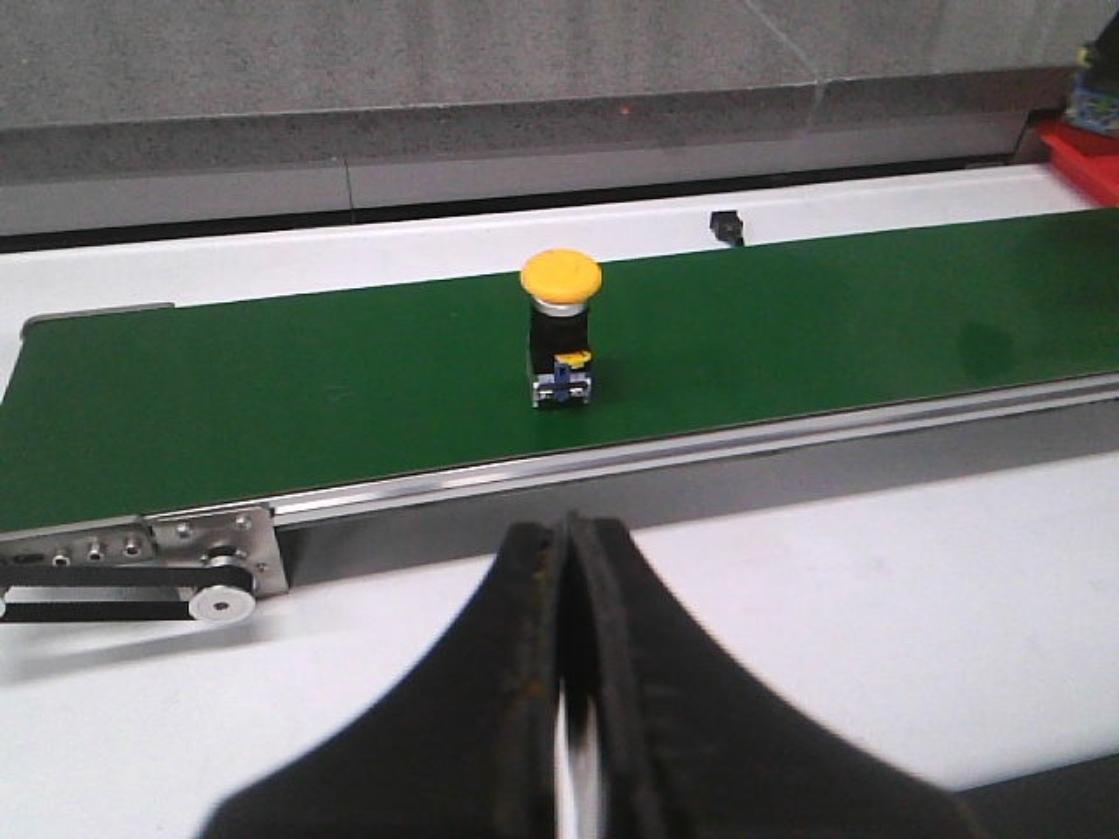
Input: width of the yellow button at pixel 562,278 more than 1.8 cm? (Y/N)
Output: Y
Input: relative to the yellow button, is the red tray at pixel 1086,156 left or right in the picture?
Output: right
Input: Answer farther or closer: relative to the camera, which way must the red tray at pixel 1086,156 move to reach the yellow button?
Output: closer
